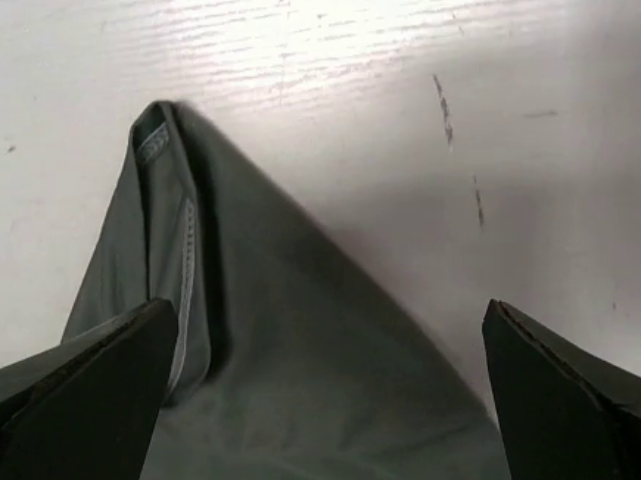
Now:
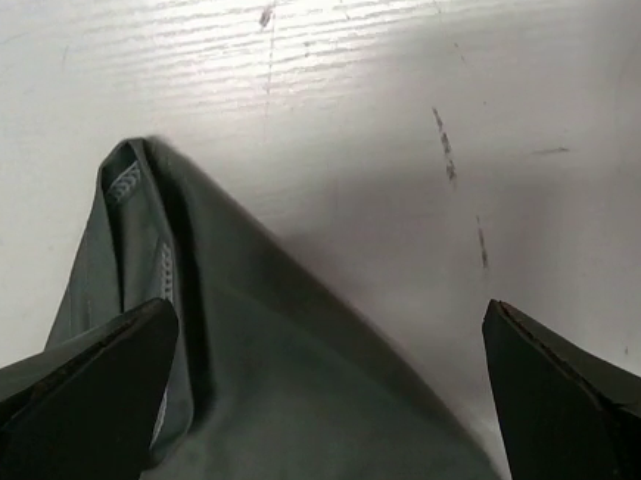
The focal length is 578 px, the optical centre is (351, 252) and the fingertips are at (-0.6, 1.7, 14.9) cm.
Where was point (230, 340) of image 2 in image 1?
[246, 293]
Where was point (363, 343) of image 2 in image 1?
[368, 297]
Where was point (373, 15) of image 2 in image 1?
out of view
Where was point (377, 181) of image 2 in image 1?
[383, 145]
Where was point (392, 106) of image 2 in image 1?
[396, 76]
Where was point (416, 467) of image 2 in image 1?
[417, 415]
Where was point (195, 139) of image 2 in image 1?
[218, 103]
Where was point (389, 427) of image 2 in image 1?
[392, 377]
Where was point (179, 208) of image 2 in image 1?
[203, 168]
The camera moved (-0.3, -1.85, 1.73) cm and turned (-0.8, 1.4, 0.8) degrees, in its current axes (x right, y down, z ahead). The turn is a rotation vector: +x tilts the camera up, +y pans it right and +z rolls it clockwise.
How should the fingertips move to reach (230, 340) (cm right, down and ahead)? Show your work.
In image 1: (246, 293)
Lens distortion: small
Without the rotation = (246, 293) rotated by (0.8, -1.4, -0.8) degrees = (232, 287)
Parallax in y = 287 - 340 = -53 px
Pixels from centre = 287 - 252 = 35 px
Depth = (focal length * move down - pixels from centre * move ahead) / parallax = (578 * (-1.85) - 35 * 1.73) / (-53) = (-1069.3 - 60.55) / (-53) = -1129.85 / (-53) = 21.3 cm
Right of the camera = (x - centre x) * depth / focal length = (230 - 351) * 21.3 / 578 = -4.5 cm
Down from the camera = (y - centre y) * depth / focal length = (340 - 252) * 21.3 / 578 = 3.2 cm
From the fingertips = (right, down, depth) - fingertips = (-4.5, 3.2, 21.3) - (-0.6, 1.7, 14.9) = (-3.9, 1.5, 6.4) cm
Between the fingers? no
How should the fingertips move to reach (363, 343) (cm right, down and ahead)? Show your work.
In image 1: (368, 297)
Lens distortion: small
Without the rotation = (368, 297) rotated by (0.8, -1.4, -0.8) degrees = (354, 289)
Parallax in y = 289 - 343 = -54 px
Pixels from centre = 289 - 252 = 37 px
Depth = (focal length * move down - pixels from centre * move ahead) / parallax = (578 * (-1.85) - 37 * 1.73) / (-54) = (-1069.3 - 64.01) / (-54) = -1133.31 / (-54) = 21.0 cm
Right of the camera = (x - centre x) * depth / focal length = (363 - 351) * 21.0 / 578 = 0.4 cm
Down from the camera = (y - centre y) * depth / focal length = (343 - 252) * 21.0 / 578 = 3.3 cm
From the fingertips = (right, down, depth) - fingertips = (0.4, 3.3, 21.0) - (-0.6, 1.7, 14.9) = (1.0, 1.6, 6.1) cm
Between the fingers? no
